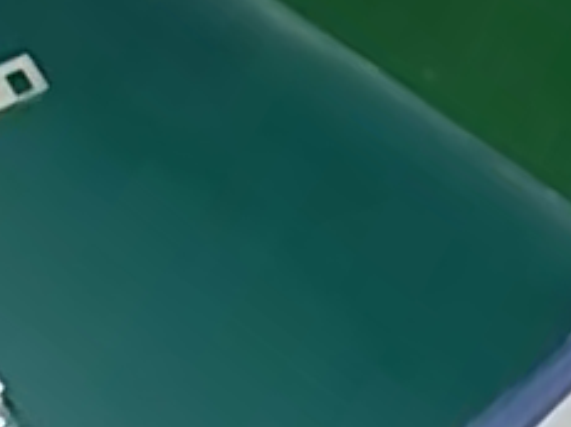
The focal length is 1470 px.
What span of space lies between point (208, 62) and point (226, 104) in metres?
0.021

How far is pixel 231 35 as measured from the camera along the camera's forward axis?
1.801 ft

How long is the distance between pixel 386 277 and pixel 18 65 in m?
0.166

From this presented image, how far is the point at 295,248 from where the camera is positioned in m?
0.497

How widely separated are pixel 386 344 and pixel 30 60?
0.179 meters

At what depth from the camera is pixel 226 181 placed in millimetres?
518

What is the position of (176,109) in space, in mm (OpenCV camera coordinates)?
(-39, -38, 537)

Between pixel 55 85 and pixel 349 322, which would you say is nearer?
pixel 349 322

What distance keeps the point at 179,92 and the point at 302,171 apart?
6.1cm

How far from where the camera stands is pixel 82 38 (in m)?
0.563

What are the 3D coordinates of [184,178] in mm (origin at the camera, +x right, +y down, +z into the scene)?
(-35, -12, 522)

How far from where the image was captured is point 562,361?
1.308ft

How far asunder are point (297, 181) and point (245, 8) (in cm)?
8.3

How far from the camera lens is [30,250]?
0.508 meters

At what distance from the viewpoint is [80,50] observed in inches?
22.00

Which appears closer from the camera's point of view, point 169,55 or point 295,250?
point 295,250

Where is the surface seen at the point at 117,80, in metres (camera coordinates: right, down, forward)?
(-0.062, -0.049, 0.548)

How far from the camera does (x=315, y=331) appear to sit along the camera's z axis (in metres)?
0.482

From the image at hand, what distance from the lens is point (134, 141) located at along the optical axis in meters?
0.534

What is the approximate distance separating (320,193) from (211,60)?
7.4 centimetres
